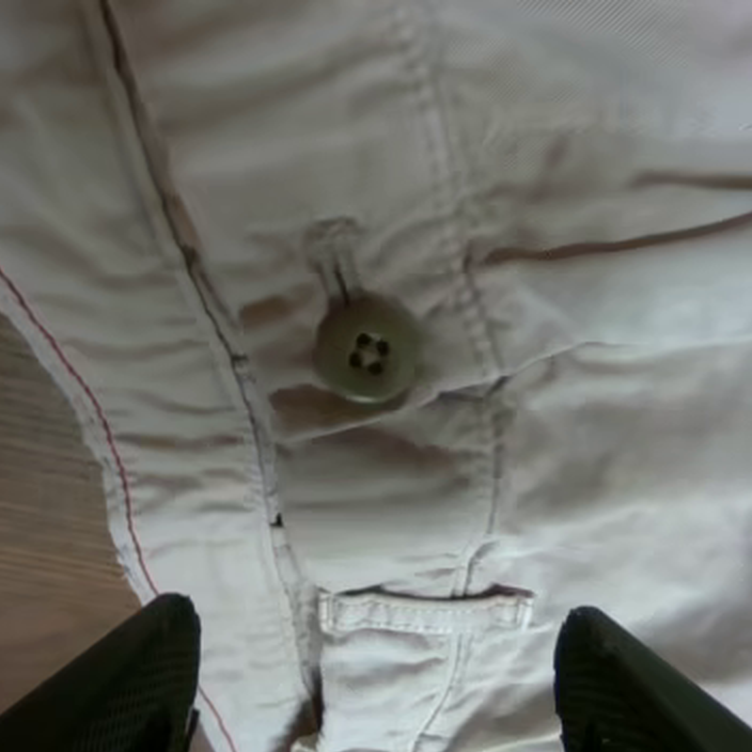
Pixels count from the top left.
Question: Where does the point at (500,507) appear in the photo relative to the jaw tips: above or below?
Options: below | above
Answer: above

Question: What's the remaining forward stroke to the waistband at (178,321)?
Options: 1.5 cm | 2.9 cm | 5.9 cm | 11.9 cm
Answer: 5.9 cm

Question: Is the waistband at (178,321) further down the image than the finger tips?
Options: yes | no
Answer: no

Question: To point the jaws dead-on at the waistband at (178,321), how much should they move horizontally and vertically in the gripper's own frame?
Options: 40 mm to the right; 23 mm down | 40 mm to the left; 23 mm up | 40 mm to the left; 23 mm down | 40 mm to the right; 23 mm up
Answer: 40 mm to the left; 23 mm up

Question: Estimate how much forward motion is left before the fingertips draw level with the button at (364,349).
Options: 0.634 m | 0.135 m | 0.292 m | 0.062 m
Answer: 0.062 m

